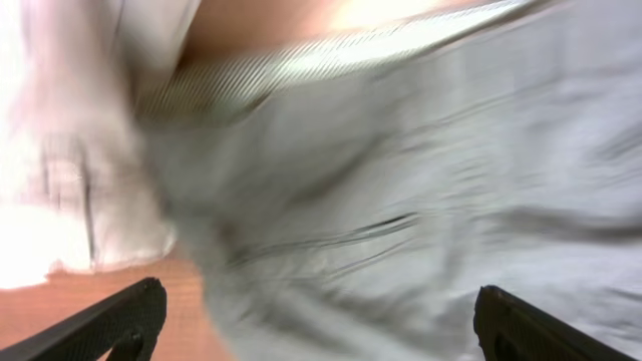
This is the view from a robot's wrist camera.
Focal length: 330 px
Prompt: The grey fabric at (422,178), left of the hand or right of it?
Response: Should be right.

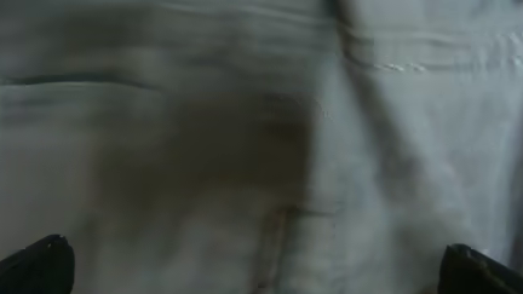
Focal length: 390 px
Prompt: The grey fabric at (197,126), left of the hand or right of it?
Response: Should be left.

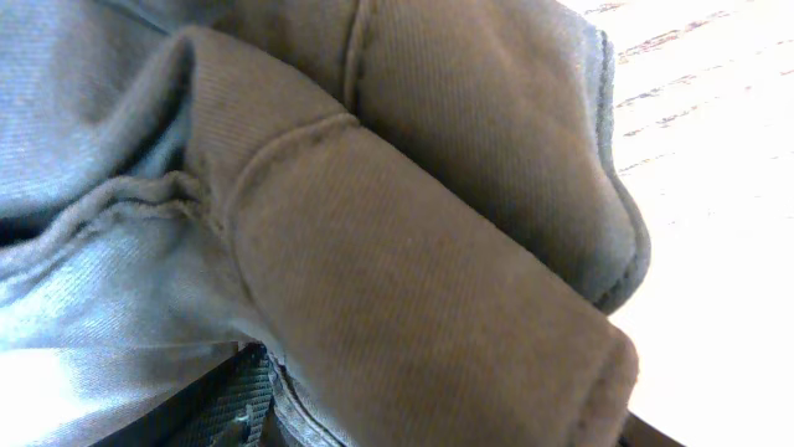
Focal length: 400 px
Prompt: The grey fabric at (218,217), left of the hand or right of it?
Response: Should be left.

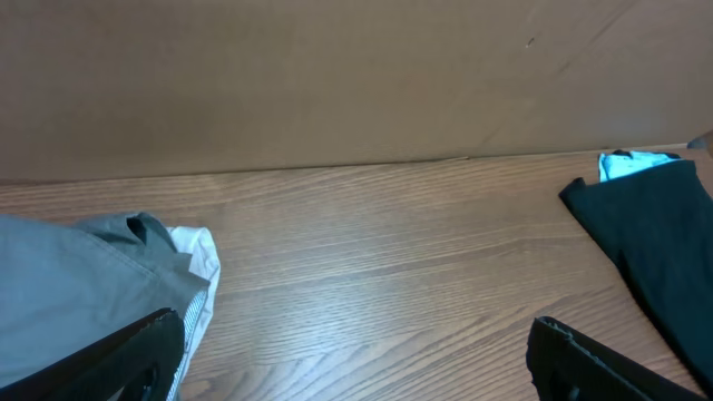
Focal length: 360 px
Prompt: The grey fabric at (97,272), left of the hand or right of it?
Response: Should be left.

